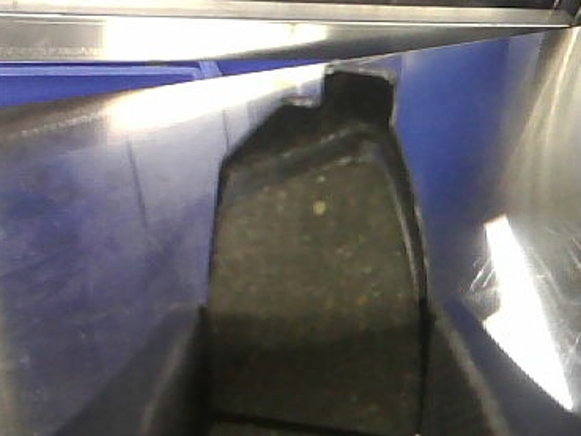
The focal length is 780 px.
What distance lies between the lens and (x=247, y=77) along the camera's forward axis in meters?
0.621

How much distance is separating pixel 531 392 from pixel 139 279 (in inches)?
15.68

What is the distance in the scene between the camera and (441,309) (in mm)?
113

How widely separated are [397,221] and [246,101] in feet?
1.642

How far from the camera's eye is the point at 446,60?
672 millimetres

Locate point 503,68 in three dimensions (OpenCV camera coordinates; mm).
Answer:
(188, -132, 673)

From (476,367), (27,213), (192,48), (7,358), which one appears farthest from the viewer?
(192,48)

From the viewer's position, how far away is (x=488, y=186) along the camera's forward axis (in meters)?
0.564

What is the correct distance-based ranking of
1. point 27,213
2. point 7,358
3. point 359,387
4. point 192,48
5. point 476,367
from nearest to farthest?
point 476,367 → point 359,387 → point 7,358 → point 27,213 → point 192,48

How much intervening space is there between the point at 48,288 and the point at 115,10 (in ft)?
0.747

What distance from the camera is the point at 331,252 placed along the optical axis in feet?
0.361

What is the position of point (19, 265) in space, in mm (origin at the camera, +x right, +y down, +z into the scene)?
(-160, 27, 469)

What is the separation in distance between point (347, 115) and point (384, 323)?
0.100 feet

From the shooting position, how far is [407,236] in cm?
11.0

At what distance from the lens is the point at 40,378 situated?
421mm

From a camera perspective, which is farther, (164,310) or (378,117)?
(164,310)

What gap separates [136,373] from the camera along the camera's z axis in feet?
0.317

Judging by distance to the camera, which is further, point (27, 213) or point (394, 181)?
point (27, 213)

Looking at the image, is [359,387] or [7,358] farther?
[7,358]

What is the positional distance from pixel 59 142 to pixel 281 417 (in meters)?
0.464

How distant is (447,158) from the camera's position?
581 mm

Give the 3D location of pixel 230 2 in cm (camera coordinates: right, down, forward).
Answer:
(-4.9, -17.5, 61.9)

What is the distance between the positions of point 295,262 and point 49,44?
50.6cm
